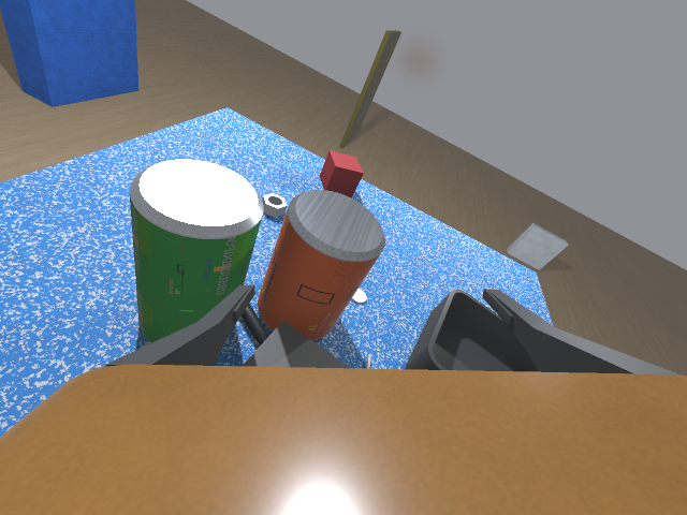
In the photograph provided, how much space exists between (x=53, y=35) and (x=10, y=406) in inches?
84.88

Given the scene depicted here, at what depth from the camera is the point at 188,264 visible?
161 millimetres

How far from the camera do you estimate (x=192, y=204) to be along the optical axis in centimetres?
15.8

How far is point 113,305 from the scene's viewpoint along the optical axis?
230 mm

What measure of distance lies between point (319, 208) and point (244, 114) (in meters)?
2.639

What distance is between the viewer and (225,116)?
0.500 metres

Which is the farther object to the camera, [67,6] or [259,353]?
[67,6]

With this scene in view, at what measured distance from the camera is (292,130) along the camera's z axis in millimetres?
2623

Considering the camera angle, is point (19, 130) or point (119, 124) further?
point (119, 124)

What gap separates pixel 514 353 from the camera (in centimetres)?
34.3

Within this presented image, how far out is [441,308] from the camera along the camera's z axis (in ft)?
1.042

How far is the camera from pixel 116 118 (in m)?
1.819

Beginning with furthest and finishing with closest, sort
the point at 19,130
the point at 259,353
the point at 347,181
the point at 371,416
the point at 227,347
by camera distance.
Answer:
the point at 19,130
the point at 347,181
the point at 227,347
the point at 259,353
the point at 371,416

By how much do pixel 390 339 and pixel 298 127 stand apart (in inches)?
107.64

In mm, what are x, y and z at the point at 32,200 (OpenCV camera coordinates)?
(-263, -49, 265)

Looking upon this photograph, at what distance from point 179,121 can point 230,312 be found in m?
2.376

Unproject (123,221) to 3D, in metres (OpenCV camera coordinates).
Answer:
(-0.200, -0.033, 0.285)
